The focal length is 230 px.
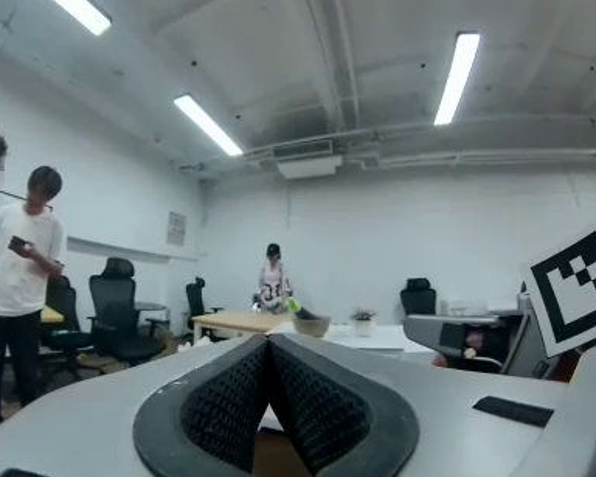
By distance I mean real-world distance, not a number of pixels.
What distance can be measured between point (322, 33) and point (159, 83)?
206.4 cm

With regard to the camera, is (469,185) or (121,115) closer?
(121,115)

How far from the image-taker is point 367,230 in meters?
3.86

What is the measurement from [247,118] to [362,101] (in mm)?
1806

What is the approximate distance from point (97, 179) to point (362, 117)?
4.13m

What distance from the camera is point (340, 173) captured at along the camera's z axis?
4.14 metres

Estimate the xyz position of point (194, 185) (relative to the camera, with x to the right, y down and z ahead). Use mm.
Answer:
(-2087, -1074, 4383)

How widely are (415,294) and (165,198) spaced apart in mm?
4289

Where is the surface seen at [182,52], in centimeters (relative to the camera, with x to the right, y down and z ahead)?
(-127.4, -217.0, 202.3)

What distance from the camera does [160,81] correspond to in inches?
88.47

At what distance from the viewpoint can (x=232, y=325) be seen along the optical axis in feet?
6.97

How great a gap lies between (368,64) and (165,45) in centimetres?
247.9

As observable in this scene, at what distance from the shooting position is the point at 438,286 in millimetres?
3439

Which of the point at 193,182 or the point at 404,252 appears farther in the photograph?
the point at 193,182

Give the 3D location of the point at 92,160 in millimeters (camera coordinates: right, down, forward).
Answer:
(-2688, -1009, 2278)

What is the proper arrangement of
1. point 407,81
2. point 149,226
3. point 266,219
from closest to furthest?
point 407,81 → point 149,226 → point 266,219

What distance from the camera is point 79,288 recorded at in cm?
219.3

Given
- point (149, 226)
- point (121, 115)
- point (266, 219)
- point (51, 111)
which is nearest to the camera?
point (51, 111)

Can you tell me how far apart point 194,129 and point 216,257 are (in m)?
2.42

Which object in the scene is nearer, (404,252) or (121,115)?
(121,115)

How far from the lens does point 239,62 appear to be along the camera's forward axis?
7.669 ft

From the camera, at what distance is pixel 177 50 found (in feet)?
6.46

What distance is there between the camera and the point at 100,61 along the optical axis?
169.1 centimetres
